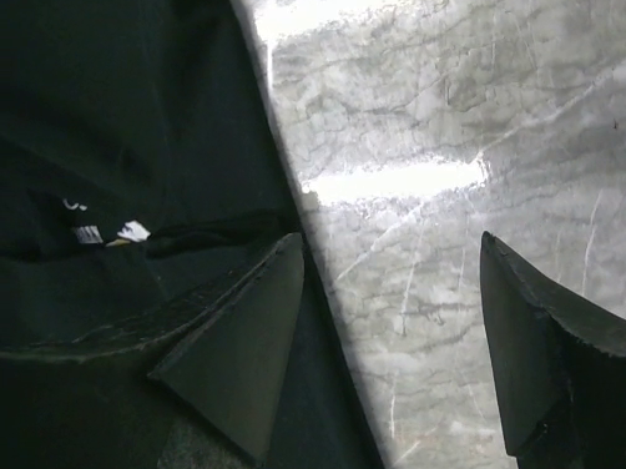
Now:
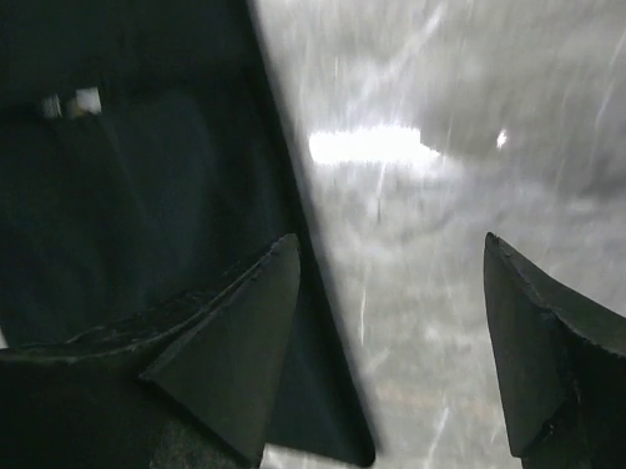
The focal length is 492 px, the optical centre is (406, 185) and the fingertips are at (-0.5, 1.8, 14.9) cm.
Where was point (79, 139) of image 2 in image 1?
[126, 271]
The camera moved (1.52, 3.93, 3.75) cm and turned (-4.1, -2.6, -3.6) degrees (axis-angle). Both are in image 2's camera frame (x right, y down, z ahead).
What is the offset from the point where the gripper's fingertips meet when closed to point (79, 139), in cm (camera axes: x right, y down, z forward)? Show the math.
Same point in image 1: (126, 271)
Lens distortion: small
With the camera's turn undone = (126, 271) rotated by (4.1, 2.6, 3.6) degrees = (153, 217)
Disparity in y = 217 − 139 = 78 px
Pixels from centre = 217 − 185 = 32 px
Depth = (focal length × move down − pixels from centre × move ahead) / disparity = (492 × 3.93 − 32 × 3.75) / 78 = (1933.56 − 120) / 78 = 1813.56 / 78 = 23.3 cm
Right of the camera ≈ -15.7 cm
Down from the camera ≈ -2.2 cm
Offset = (right, down, depth) − fingertips = (-15.7, -2.2, 23.3) − (-0.5, 1.8, 14.9) = (-15.2, -4.0, 8.4) cm
Would closing now pinch that exact spot? no
